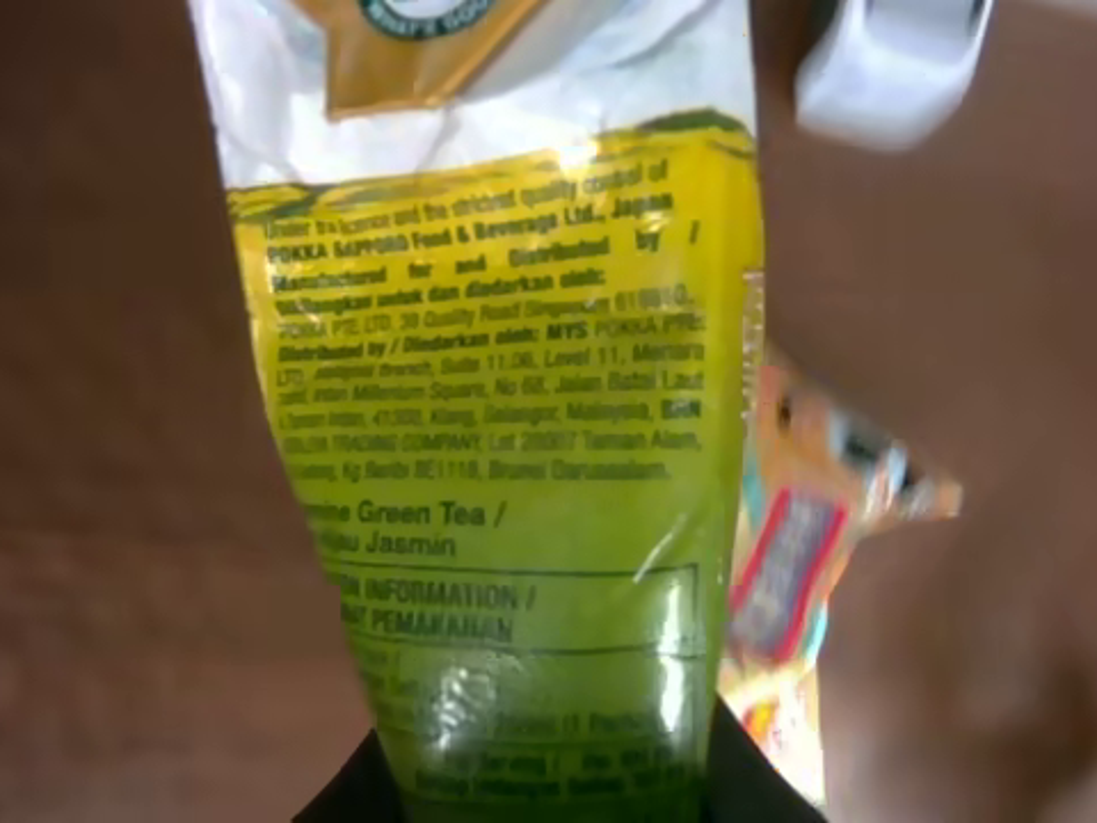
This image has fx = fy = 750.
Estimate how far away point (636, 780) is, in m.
0.061
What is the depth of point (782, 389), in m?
0.395
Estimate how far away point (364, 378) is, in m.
0.065
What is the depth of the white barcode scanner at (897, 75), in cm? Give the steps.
Physical span ≈ 10.1 cm
Edge pixels: (798, 75), (972, 75)
Span in the image = 972 - 798 = 174 px
Depth = focal length · physical span / span in the image = 750 · 10.1 / 174 = 43.5 cm
